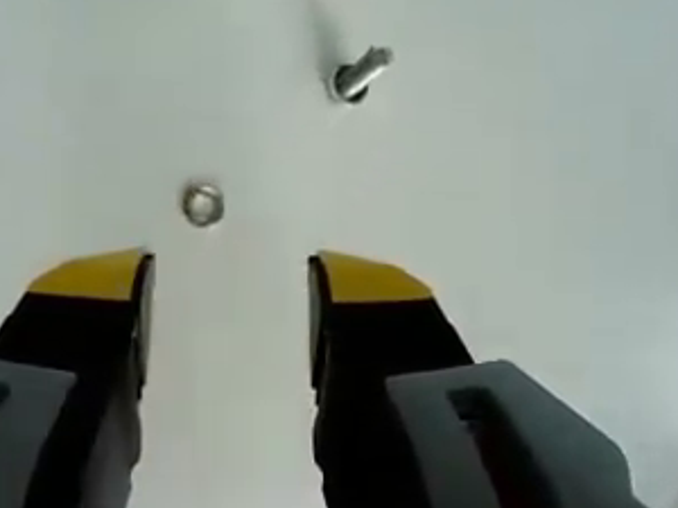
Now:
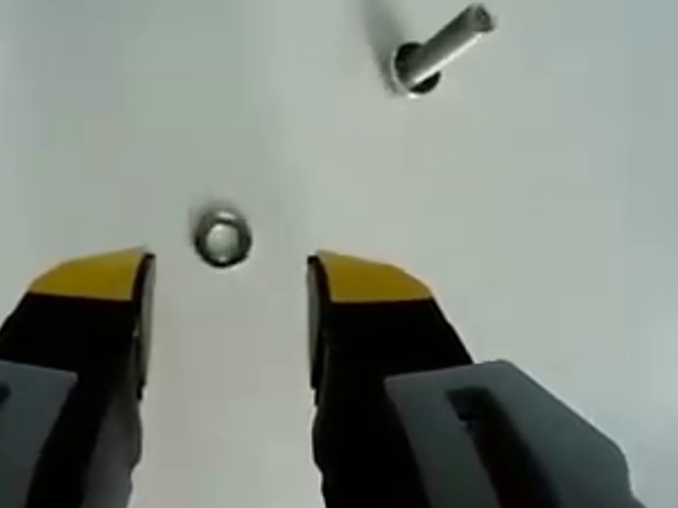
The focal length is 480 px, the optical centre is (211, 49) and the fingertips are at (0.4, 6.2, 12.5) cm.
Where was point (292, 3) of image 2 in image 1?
[259, 34]
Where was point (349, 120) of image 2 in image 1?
[300, 130]
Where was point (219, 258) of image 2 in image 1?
[200, 218]
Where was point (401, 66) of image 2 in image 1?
[338, 82]
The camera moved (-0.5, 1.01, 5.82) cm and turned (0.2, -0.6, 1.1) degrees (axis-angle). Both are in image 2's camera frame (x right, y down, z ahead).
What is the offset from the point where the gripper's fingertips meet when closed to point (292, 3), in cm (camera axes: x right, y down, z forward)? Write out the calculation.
Same point in image 1: (259, 34)
Lens distortion: small
With the camera's turn undone = (259, 34) rotated by (-0.2, 0.6, -1.1) degrees = (264, 35)
Parallax in y = 35 - 3 = 32 px
Pixels from centre = 35 - 49 = -14 px
Depth = (focal length * move down - pixels from centre * move ahead) / parallax = (480 * 1.01 - (-14) * 5.82) / 32 = (484.8 - (-81.48)) / 32 = 566.28 / 32 = 17.7 cm
Right of the camera = (x - centre x) * depth / focal length = (292 - 211) * 17.7 / 480 = 3.0 cm
Down from the camera = (y - centre y) * depth / focal length = (3 - 49) * 17.7 / 480 = -1.7 cm
Offset = (right, down, depth) - fingertips = (3.0, -1.7, 17.7) - (0.4, 6.2, 12.5) = (2.6, -7.9, 5.2) cm
Would the fingertips close on that exact spot? no
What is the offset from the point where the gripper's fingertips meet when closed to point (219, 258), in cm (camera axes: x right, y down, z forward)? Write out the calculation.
Same point in image 1: (200, 218)
Lens distortion: too large to triangulate
Depth ~ 15.1 cm
Right of the camera ~ 0.2 cm
Down from the camera ~ 7.0 cm
Offset = (right, down, depth) - fingertips = (0.2, 7.0, 15.1) - (0.4, 6.2, 12.5) = (-0.2, 0.8, 2.6) cm
Would the fingertips close on that exact spot? no
